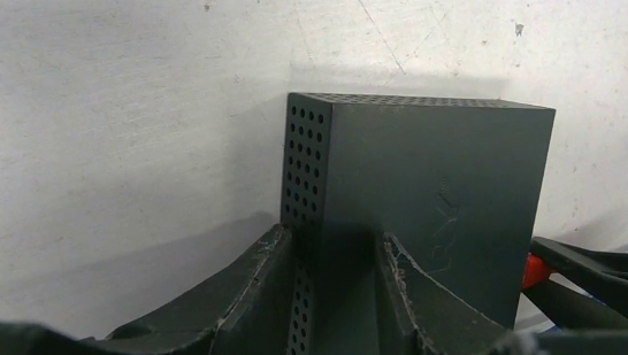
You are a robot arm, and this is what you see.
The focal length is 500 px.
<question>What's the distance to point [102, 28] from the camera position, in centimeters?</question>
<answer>12.1 centimeters</answer>
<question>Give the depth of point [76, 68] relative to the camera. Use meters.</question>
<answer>0.121 meters</answer>
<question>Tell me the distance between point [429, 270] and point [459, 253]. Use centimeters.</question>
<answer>1.4 centimeters</answer>
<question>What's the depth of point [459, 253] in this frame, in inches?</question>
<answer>6.8 inches</answer>
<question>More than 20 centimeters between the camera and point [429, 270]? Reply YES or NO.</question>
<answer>NO</answer>
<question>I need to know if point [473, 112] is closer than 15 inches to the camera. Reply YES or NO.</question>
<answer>YES</answer>
